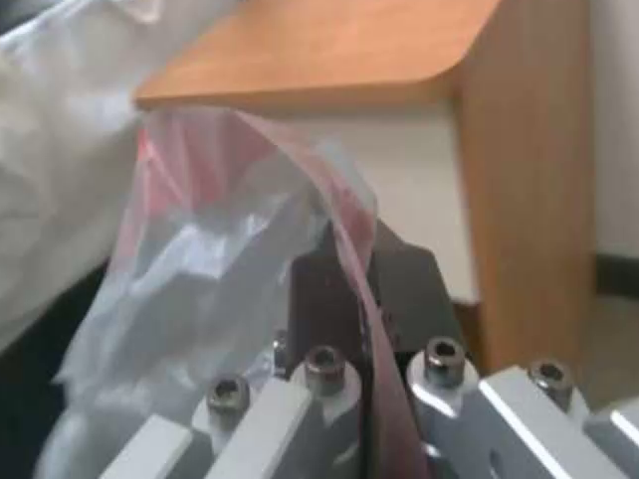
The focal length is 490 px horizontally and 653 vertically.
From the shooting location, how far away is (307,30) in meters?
0.491

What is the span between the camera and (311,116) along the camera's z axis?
41.5cm

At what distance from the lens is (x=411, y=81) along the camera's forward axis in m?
0.340

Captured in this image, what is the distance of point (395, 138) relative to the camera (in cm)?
38.2

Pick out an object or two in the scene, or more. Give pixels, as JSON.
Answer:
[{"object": "pink band", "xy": [360, 272]}]

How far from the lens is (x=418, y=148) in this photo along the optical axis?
37.5 cm

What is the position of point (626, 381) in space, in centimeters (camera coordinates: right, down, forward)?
(40.1, 13.9, 63.3)

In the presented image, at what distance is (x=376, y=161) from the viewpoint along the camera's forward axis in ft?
1.329

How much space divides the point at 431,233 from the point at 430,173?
0.154ft

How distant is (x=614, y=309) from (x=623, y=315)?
0.013 metres

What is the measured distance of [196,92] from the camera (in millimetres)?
472

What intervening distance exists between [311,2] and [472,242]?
294mm

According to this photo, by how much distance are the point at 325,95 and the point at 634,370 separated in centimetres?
52.6

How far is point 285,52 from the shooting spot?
468mm

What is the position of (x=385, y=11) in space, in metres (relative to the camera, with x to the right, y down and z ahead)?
(0.060, -0.158, 0.445)
